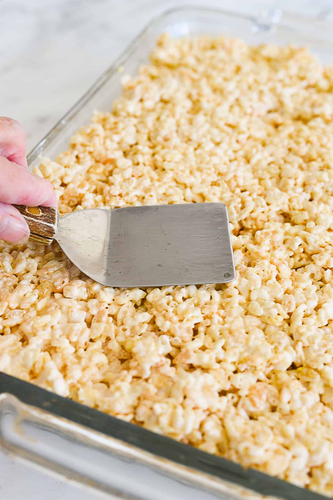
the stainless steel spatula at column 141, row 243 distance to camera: 0.472 meters
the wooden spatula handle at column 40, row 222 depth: 0.452 meters
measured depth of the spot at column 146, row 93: 0.588 meters
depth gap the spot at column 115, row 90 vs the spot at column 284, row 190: 0.083 meters
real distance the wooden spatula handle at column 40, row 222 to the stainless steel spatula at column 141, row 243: 0.067 meters
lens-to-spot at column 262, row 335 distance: 0.439 meters
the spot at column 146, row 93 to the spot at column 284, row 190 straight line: 0.148 meters
